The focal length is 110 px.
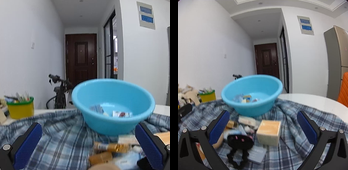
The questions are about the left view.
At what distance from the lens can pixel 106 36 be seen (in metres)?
3.00

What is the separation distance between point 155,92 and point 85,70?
2.98 m

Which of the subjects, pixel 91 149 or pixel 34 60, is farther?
pixel 34 60

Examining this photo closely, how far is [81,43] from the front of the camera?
414.9cm

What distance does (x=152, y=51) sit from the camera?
5.168 feet

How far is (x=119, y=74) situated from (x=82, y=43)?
2826 mm

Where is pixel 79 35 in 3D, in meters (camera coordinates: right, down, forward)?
(-0.234, -1.925, 4.093)

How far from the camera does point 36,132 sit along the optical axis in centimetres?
9.4

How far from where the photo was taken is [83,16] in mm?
2999

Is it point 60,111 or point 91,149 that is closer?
point 91,149

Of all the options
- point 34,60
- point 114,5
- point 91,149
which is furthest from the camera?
point 114,5

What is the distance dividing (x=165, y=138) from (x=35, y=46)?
1627 mm

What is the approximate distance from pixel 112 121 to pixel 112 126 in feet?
0.15

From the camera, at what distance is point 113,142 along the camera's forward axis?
307 mm

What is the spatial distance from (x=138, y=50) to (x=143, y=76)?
1.409ft

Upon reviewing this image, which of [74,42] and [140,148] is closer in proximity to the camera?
[140,148]

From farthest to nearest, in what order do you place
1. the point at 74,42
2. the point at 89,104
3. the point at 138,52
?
1. the point at 74,42
2. the point at 138,52
3. the point at 89,104

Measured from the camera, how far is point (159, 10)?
1.41 m

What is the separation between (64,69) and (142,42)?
293.7 cm

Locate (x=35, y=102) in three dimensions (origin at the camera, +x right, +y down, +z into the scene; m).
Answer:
(-0.672, 0.237, 1.406)

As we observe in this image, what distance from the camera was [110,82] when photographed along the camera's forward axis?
0.53m

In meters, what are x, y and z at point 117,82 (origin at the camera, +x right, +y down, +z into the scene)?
(0.155, -0.011, 0.522)

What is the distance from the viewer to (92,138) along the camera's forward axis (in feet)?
1.11
